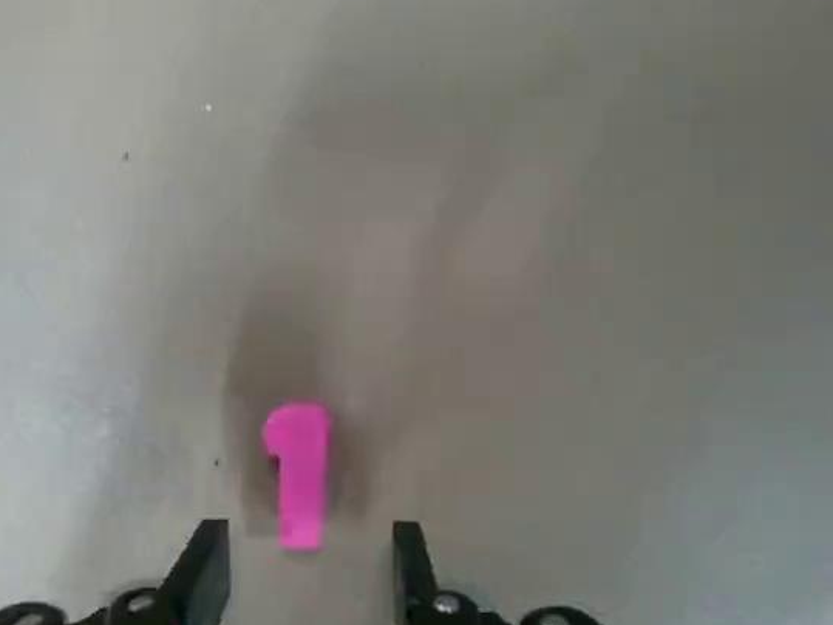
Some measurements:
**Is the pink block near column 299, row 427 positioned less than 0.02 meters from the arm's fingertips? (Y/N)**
N.

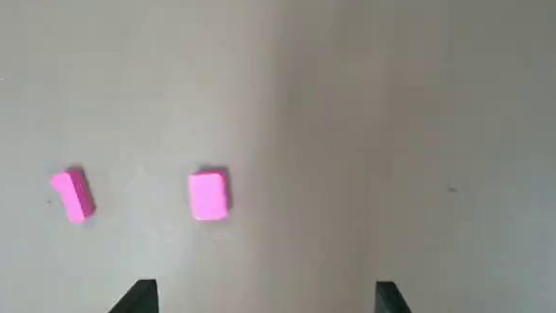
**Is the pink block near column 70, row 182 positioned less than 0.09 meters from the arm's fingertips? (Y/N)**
N.

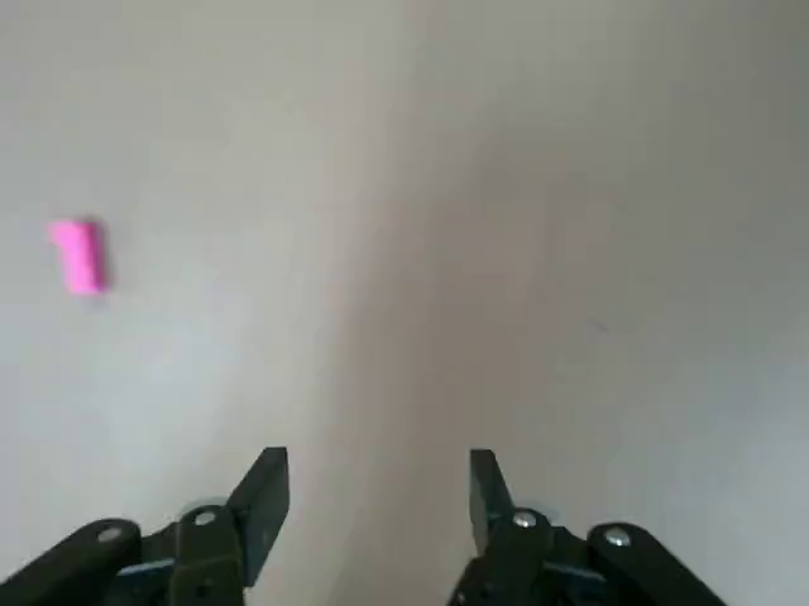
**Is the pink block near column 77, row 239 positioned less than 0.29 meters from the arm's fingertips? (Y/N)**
Y.

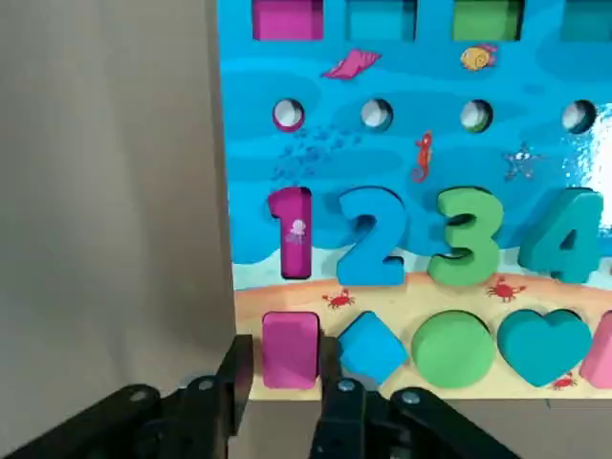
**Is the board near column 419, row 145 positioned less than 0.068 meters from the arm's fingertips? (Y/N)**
N.

